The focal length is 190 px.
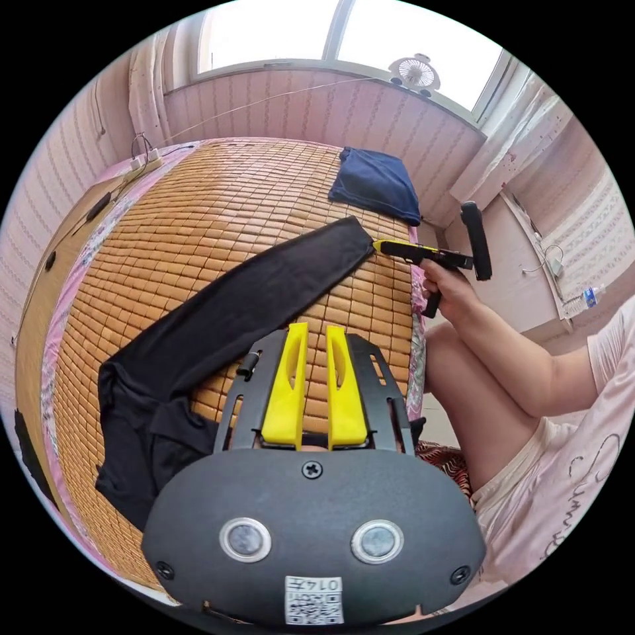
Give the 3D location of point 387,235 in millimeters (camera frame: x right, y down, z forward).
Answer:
(110, -145, 275)

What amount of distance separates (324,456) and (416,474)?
0.097ft

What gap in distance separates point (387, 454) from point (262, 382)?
57 mm

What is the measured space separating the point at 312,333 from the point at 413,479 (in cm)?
17.8

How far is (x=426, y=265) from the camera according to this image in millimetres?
214

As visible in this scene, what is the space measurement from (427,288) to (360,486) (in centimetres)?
25.1

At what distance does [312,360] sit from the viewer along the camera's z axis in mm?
195

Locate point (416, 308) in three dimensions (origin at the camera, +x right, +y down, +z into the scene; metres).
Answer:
(0.130, -0.020, 0.235)

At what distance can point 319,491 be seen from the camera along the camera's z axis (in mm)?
39

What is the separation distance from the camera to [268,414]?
0.07 metres

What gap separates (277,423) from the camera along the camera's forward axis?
0.206 feet

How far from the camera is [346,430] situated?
61 mm

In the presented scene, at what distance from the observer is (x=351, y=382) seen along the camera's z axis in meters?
0.08

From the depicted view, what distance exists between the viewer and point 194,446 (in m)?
0.14

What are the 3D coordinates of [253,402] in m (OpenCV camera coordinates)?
(-0.027, 0.032, 0.069)

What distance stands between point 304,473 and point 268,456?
12 millimetres

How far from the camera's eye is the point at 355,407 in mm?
70

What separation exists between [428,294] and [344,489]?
255 millimetres
